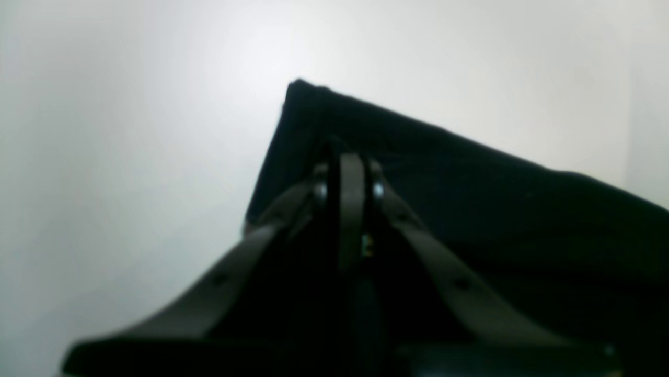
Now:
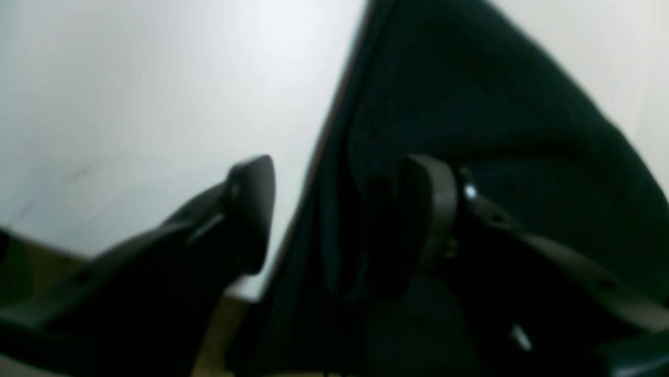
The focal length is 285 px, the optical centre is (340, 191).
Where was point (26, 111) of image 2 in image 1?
out of view
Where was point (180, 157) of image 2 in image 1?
out of view
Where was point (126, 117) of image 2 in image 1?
out of view
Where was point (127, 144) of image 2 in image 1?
out of view
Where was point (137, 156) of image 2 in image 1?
out of view
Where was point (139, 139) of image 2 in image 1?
out of view
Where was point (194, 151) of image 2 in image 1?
out of view
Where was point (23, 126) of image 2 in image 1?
out of view
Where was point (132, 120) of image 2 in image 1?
out of view
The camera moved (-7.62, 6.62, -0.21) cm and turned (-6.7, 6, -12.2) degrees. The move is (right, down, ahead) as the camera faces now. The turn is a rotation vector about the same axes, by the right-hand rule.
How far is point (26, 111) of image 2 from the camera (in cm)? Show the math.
In image 1: out of view, so can't triangulate
Depth ≈ 9.2 cm
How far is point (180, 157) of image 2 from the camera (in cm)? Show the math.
In image 1: out of view, so can't triangulate
Depth ≈ 10.9 cm
